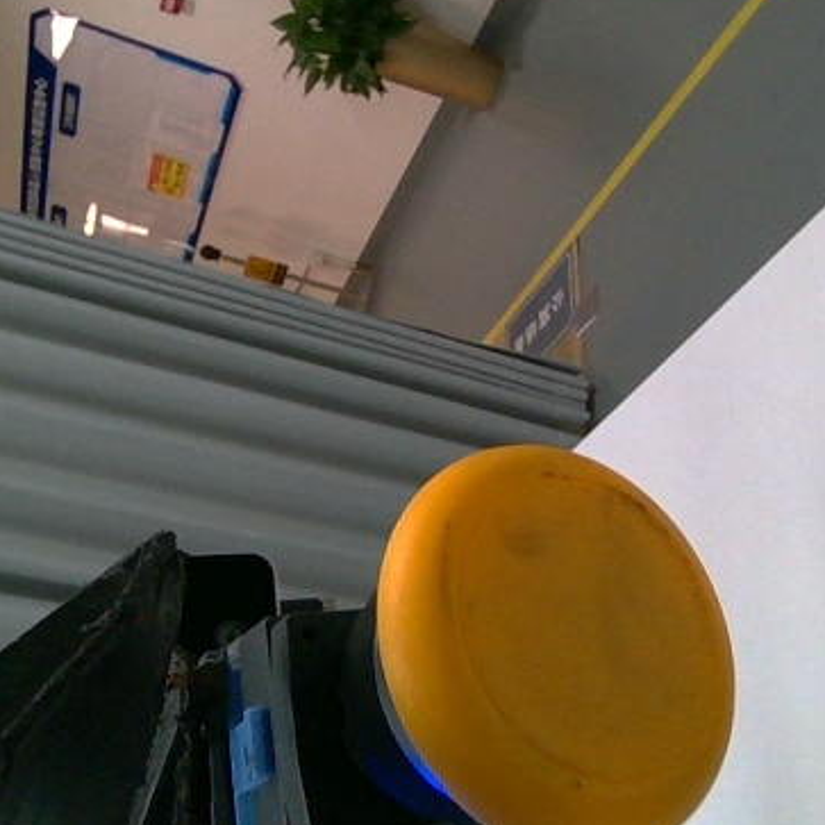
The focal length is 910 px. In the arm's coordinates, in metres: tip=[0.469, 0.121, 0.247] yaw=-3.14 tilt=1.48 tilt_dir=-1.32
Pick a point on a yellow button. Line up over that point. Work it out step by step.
Yellow button: pixel (557, 651)
Where the gripper would land: right of the image
Gap right in the image ≈ 0.016 m, after correcting for the viewing angle (in raw pixels, the point is left of the landing spot)
Gap up in the image ≈ -0.019 m
Image right, in the arm's axes = (cos(yaw), sin(yaw)) = (cos(-3.14), sin(-3.14)) = (-1.000, -0.002)
Image up, in the arm's axes = (-sin(yaw), cos(yaw)) = (0.002, -1.000)
Move = gap right × image right + gap up × image up = 0.016 × (-1.000, -0.002) + (-0.019) × (0.002, -1.000) = (-0.016, 0.019) m
New position = tip + move = (0.469, 0.121) + (-0.016, 0.019) = (0.453, 0.140) m
Distance to move = √((-0.016)² + 0.019²) = 0.025 m
Lined up before moving (within 0.02 m)? 0.025 ≥ 0.02, so no
